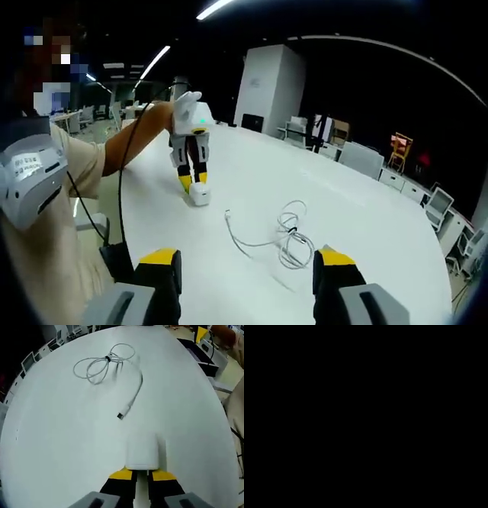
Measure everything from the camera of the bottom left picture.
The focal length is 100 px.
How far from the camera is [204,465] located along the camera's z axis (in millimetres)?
101

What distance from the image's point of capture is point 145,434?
0.105 m

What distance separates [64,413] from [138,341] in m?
0.326

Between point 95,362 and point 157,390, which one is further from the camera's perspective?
point 95,362

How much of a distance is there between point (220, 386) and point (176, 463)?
51.8 cm

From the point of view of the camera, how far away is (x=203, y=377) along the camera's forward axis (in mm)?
170

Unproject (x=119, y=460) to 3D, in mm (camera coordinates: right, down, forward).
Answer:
(-5, 60, 136)

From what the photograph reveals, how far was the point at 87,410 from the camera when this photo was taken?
189mm

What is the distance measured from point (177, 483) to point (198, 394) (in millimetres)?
167

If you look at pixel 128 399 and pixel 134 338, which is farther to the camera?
pixel 134 338

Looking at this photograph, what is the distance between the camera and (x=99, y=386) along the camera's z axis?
21.1 cm

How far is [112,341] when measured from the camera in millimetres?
340

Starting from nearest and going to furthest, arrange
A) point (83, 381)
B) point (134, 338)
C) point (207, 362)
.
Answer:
point (83, 381) < point (134, 338) < point (207, 362)

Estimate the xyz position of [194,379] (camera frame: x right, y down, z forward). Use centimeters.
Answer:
(15.3, -8.4, 17.4)

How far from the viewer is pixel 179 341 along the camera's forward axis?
48.8 cm

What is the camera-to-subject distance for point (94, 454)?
0.147 m

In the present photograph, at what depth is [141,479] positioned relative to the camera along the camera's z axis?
0.117 metres

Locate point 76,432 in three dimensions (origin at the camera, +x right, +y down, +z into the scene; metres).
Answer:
(-0.082, 0.028, 0.172)

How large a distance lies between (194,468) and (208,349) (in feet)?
2.046

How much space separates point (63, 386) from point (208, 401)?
35.0 cm

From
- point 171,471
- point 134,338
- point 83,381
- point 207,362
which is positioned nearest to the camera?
point 171,471

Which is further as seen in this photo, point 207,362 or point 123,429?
point 207,362

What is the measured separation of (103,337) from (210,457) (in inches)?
22.78
